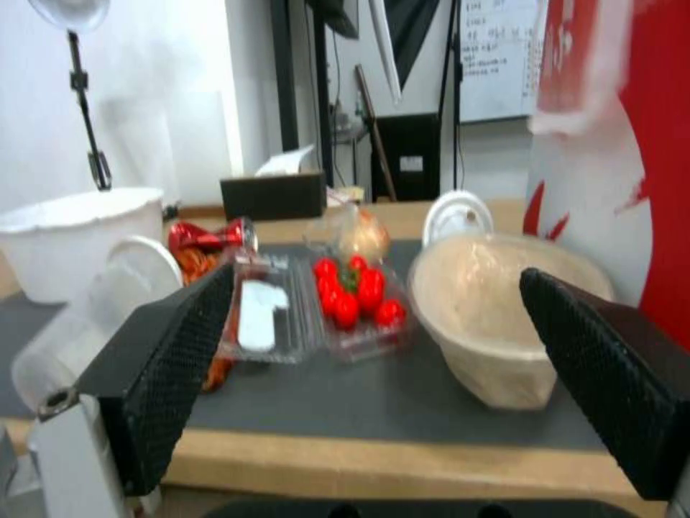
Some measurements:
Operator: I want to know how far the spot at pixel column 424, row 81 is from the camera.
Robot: Approximately 257.2 cm.
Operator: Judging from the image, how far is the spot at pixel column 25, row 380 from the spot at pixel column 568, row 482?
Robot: About 41.3 cm apart.
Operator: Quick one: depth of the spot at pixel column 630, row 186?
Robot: 26.0 cm.
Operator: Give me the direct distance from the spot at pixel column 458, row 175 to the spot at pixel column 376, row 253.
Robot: Just about 245.6 cm.
